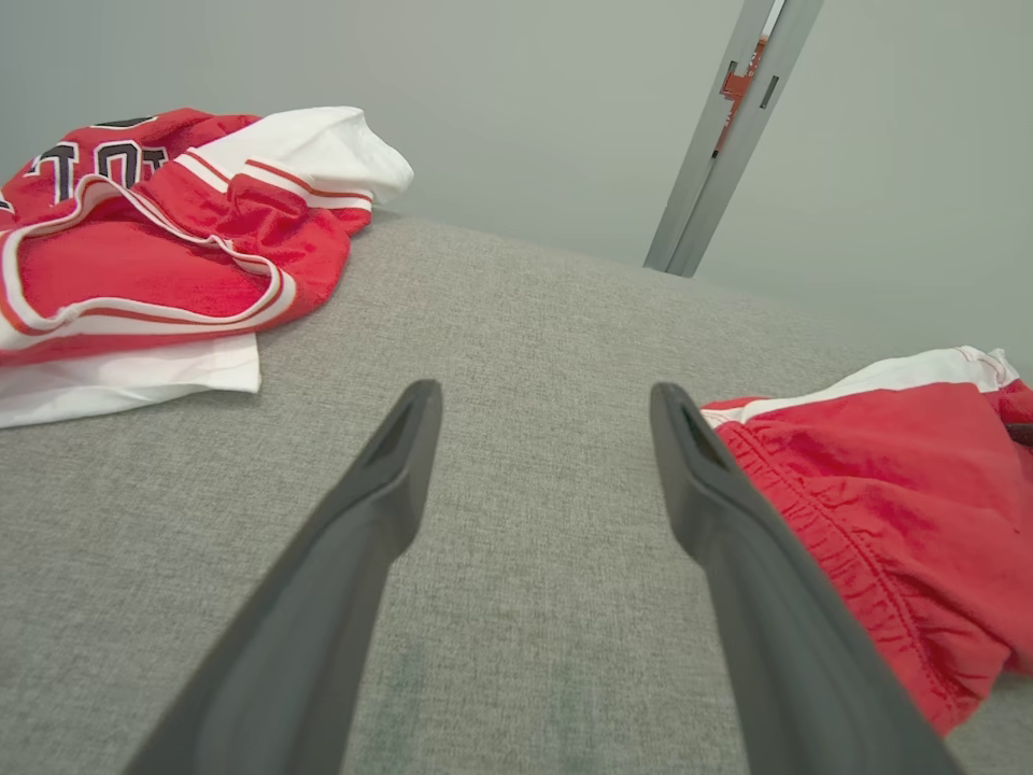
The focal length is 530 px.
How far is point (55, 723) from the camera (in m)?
0.123
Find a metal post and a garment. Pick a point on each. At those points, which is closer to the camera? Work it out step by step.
Metal post: at (735, 129), depth ≈ 62.3 cm
Garment: at (917, 518), depth ≈ 17.3 cm
Compare the depths: 17.3 < 62.3
Closer: garment
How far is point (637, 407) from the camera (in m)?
0.255
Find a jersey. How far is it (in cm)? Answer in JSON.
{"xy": [109, 259], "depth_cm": 22.3}
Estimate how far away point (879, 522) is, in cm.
17.4
